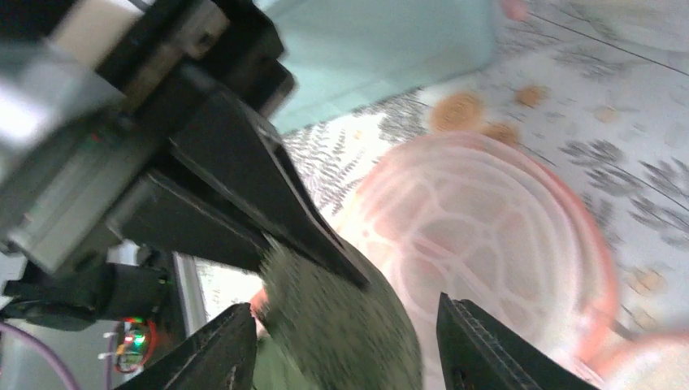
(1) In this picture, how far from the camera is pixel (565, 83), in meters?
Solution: about 0.231 meters
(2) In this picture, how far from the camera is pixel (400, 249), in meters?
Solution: about 0.261 meters
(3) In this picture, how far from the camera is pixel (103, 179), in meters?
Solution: about 0.091 meters
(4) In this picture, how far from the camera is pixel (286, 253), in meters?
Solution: about 0.107 meters
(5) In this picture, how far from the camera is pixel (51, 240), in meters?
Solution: about 0.092 meters
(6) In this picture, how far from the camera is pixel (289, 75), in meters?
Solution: about 0.140 meters
